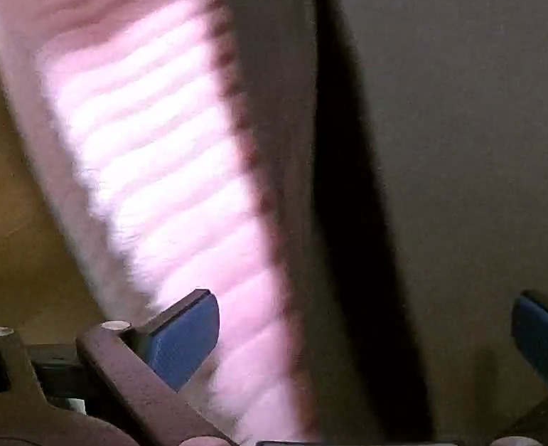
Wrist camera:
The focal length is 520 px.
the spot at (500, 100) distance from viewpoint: 230 millimeters
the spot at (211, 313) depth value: 129 millimeters
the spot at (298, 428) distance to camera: 167 millimeters
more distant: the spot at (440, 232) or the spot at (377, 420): the spot at (440, 232)
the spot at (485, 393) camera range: 172 millimeters
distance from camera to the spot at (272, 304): 184 millimeters
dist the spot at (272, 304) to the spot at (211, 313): 58 millimeters
